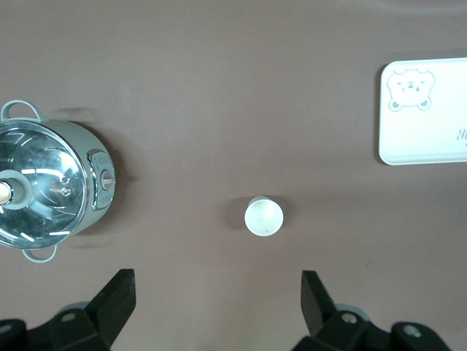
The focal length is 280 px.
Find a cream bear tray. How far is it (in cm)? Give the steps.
Position in the image: (424, 93)
Opposite edges: (423, 61), (423, 163)
Size in the image = 163 - 61 = 102 px
Real size ~ 22.1 cm
Depth = focal length * real size / size in the image = 280 * 22.1 / 102 = 60.7 cm
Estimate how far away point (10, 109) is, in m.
0.625
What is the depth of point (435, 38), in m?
0.598
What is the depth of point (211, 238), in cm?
67.0
